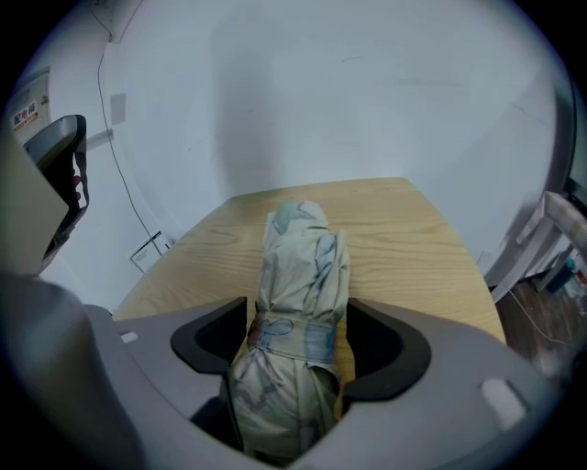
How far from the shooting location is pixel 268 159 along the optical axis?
0.380m

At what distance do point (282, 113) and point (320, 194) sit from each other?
0.768 feet

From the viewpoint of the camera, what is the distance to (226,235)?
278 millimetres

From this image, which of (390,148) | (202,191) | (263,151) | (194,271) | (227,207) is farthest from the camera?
(202,191)

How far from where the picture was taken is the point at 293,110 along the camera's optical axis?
27.8cm

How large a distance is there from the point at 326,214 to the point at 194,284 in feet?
0.827

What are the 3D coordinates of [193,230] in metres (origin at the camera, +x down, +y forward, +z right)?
(-0.001, 0.354, -0.295)

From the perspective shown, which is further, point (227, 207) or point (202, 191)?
point (202, 191)

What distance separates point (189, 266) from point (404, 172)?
53.0 centimetres

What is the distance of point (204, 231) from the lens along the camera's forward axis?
1.071 feet

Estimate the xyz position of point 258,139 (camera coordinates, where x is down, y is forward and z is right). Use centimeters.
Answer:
(-26.4, 35.0, -10.5)

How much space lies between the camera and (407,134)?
227 mm

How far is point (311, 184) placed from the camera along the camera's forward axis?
0.382 metres

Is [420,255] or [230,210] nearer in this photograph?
[420,255]

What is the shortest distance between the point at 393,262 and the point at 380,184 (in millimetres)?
231

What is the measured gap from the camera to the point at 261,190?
1.494 feet

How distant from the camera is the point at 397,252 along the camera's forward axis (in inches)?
5.49
